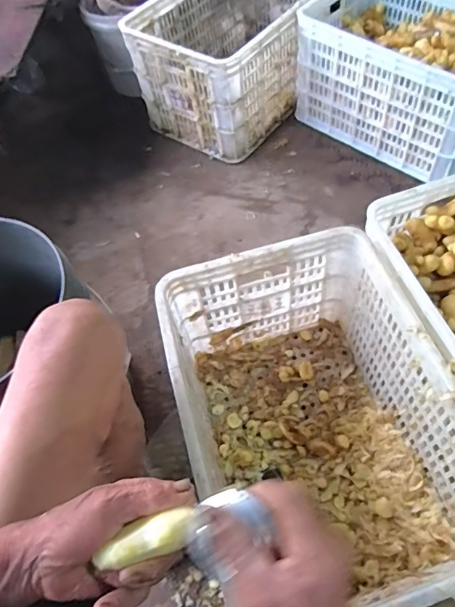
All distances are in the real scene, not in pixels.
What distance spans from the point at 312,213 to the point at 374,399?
1.750 ft

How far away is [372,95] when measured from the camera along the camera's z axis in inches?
45.03

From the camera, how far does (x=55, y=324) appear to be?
1.503 ft

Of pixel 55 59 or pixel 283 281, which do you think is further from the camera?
pixel 55 59

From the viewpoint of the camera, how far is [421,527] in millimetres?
656

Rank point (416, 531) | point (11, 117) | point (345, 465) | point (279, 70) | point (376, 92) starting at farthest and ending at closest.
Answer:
point (11, 117) → point (279, 70) → point (376, 92) → point (345, 465) → point (416, 531)

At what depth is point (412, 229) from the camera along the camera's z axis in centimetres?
80.0

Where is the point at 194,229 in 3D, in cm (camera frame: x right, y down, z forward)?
(-8.0, -18.9, 116.1)

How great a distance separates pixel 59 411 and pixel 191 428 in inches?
7.21

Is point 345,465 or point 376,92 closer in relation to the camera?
point 345,465

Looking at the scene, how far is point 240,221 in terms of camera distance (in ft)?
3.833

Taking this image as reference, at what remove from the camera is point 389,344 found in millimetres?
730

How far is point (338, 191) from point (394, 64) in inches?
12.50

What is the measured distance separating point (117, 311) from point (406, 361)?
661mm

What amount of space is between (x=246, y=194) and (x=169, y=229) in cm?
23.4

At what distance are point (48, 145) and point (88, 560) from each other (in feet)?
4.701

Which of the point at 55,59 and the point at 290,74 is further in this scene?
the point at 55,59

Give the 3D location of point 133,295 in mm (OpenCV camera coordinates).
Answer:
(-221, -18, 1080)

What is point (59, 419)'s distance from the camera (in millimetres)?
434

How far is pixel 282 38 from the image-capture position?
1.199 meters

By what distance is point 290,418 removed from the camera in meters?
0.837

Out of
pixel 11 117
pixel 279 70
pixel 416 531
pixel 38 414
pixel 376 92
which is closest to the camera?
pixel 38 414

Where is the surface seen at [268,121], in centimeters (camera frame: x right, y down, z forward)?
(12.5, -53.1, 132.0)
